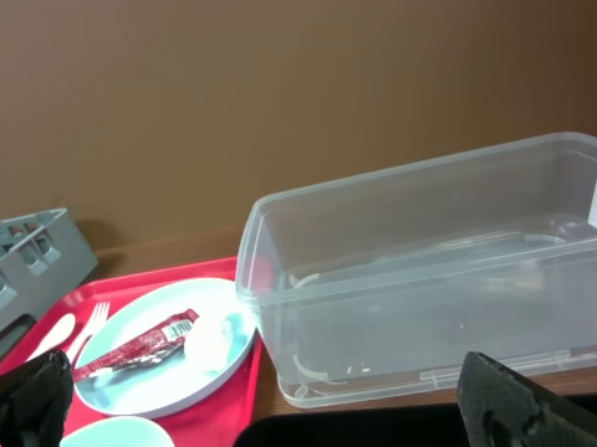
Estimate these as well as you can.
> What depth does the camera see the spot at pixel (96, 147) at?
It's about 592 millimeters away.
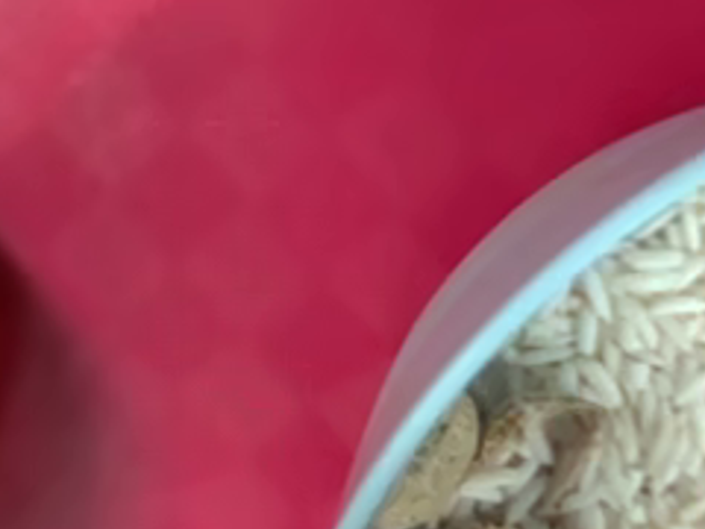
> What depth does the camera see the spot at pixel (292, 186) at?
It's about 112 millimeters away.
